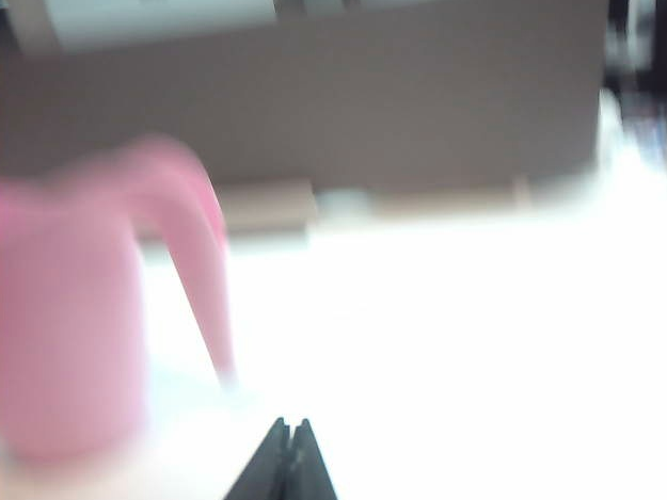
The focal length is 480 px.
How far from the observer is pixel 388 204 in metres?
0.767

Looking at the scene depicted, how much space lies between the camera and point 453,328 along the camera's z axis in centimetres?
43.3

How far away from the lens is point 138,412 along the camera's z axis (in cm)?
34.7

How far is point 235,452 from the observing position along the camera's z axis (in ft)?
1.057

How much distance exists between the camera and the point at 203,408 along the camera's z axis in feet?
1.213

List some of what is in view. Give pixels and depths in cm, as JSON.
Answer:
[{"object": "watering can", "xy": [78, 317], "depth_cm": 29.3}]

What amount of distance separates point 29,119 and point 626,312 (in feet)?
2.792

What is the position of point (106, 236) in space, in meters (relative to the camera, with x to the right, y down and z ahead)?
(-0.136, -0.008, 0.293)

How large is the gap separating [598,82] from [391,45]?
28.5cm

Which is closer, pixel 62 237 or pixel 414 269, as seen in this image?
pixel 62 237

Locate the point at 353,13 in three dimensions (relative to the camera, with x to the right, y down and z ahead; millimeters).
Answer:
(27, -320, 659)

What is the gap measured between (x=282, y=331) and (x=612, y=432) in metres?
0.280

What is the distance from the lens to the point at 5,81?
29.54 inches

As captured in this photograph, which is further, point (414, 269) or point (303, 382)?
point (414, 269)

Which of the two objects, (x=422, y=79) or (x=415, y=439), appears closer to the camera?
(x=415, y=439)

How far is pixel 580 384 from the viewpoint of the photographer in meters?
0.343

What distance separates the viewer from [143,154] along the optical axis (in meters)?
0.769

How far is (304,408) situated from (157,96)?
565mm
